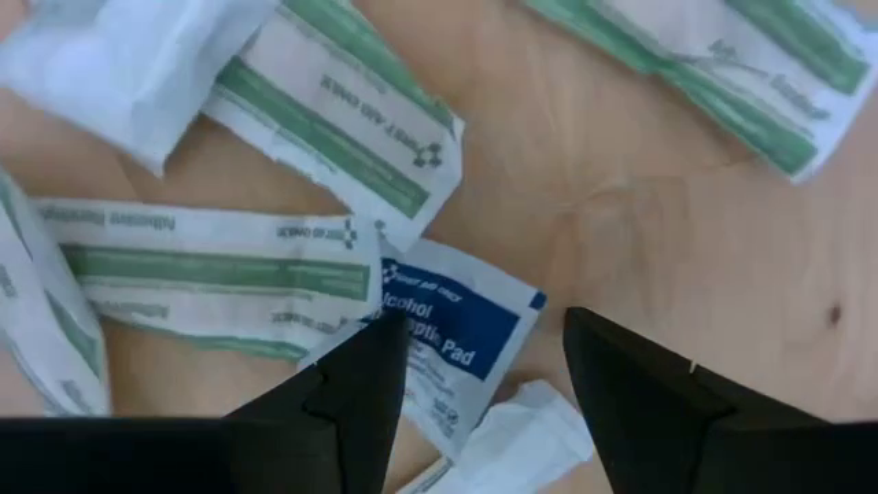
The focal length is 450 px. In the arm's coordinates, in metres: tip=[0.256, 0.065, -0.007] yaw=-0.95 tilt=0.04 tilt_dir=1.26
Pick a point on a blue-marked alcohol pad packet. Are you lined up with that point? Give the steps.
Blue-marked alcohol pad packet: at (460, 336)
Spot straight below the gripper: (488, 326)
Gap right in the picture ~ -0.007 m
Gap up in the picture ~ -0.001 m
Picture right, in the arm's axes = (cos(yaw), sin(yaw)) = (cos(-0.95), sin(-0.95)) = (0.582, -0.813)
Picture up, in the arm's axes = (-sin(yaw), cos(yaw)) = (0.813, 0.582)
Move = gap right * picture right + gap up * picture up = -0.007 * (0.582, -0.813) + (-0.001) * (0.813, 0.582) = (-0.005, 0.005) m
New position = tip + move = (0.256, 0.065) + (-0.005, 0.005) = (0.251, 0.070) m
Distance to move = sqrt((-0.005)**2 + 0.005**2) = 0.007 m
Lined up (within 0.02 m)? 0.007 < 0.02, so yes
